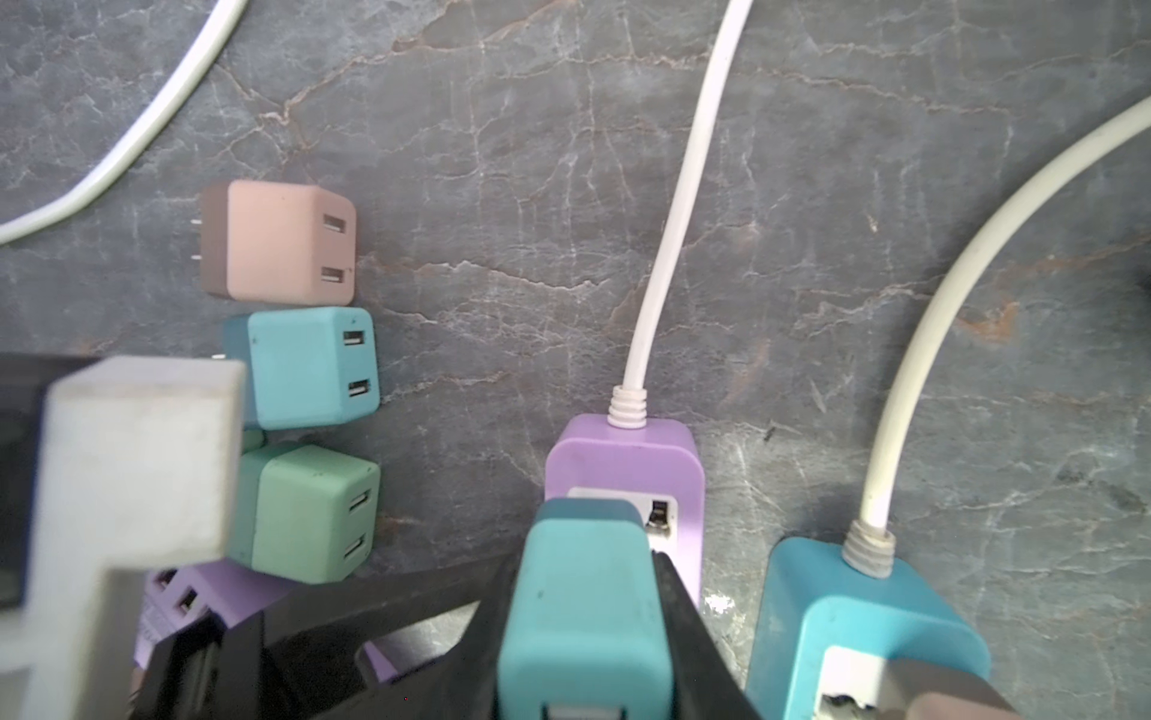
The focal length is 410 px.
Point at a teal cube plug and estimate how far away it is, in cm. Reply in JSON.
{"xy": [306, 351], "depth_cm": 14.5}
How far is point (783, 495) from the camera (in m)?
0.145
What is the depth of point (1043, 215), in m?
0.128
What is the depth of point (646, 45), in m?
0.144
